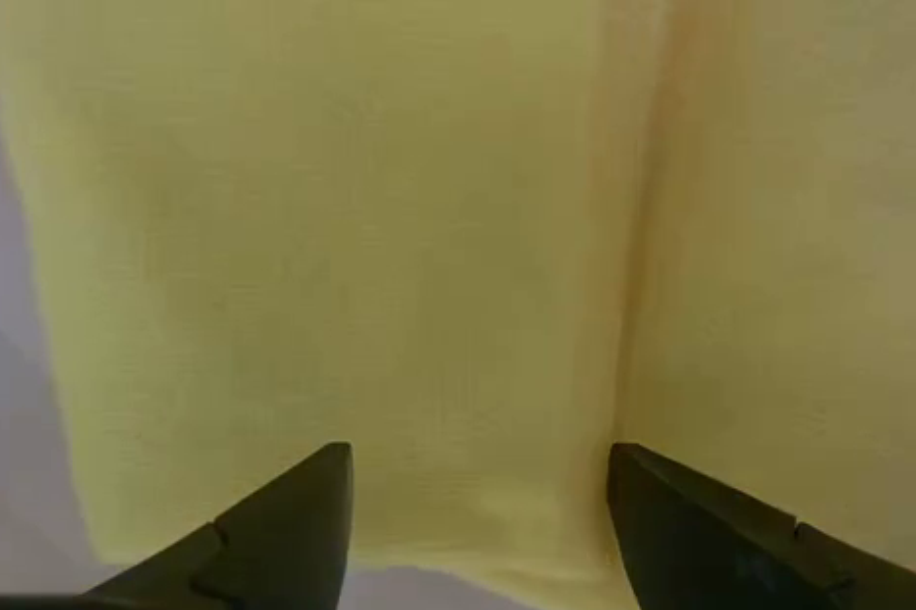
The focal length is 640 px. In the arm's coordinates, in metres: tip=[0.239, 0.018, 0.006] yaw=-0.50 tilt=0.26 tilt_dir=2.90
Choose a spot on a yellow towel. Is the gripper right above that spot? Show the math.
Yellow towel: pixel (458, 393)
Spot straight below the gripper: (496, 418)
Offset right in the image ≈ -0.008 m
Offset up in the image ≈ 0.005 m
Image right, in the arm's axes = (cos(yaw), sin(yaw)) = (cos(-0.50), sin(-0.50)) = (0.878, -0.479)
Image up, in the arm's axes = (-sin(yaw), cos(yaw)) = (0.479, 0.878)
Move = offset right × image right + offset up × image up = -0.008 × (0.878, -0.479) + 0.005 × (0.479, 0.878) = (-0.005, 0.008) m
Goal = tip + move = (0.239, 0.018) + (-0.005, 0.008) = (0.234, 0.026) m
Length of the move = √((-0.005)² + 0.008²) = 0.009 m
Lined up (within 0.02 m)? 0.009 < 0.02, so yes
